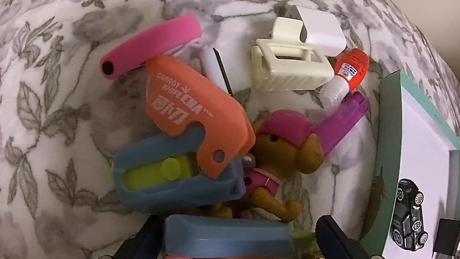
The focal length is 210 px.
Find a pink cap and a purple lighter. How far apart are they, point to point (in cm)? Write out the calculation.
Pink cap: pixel (292, 126), depth ≈ 10.8 cm
Purple lighter: pixel (336, 126), depth ≈ 14.6 cm
Gap across the image ≈ 4.6 cm
Depth gap = 14.6 - 10.8 = 3.8 cm
Total distance = sqrt(gap across the image^2 + depth gap^2) = sqrt(4.6^2 + 3.8^2) = 6.0 cm
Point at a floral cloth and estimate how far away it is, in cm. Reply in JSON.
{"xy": [61, 179], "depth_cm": 10.4}
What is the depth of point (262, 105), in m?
0.143
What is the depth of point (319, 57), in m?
0.130
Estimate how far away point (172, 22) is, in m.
0.088
